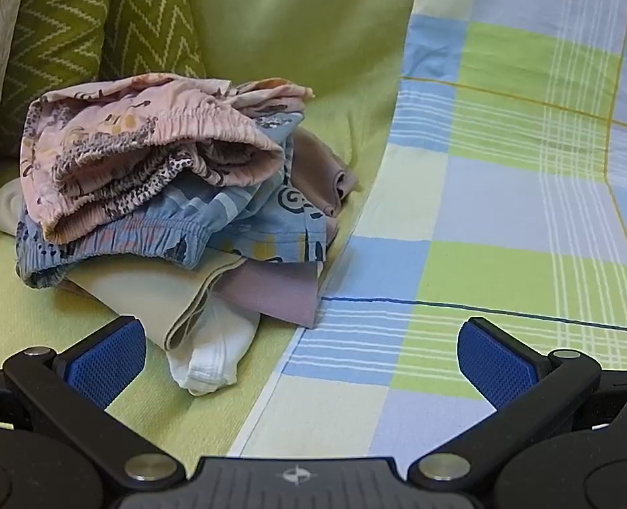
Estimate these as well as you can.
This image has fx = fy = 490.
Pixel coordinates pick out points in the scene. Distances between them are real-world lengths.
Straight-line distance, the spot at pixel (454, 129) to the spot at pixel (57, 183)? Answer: roughly 38 centimetres
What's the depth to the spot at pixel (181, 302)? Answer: roughly 28 centimetres
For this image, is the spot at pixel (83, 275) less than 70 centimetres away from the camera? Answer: yes
